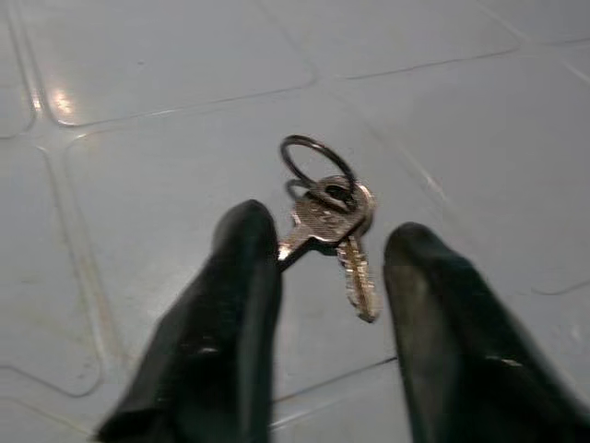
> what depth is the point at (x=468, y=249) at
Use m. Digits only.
0.110
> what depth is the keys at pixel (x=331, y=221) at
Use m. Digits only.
0.118
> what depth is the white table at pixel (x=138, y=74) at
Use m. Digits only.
0.143
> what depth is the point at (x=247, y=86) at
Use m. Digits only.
0.144
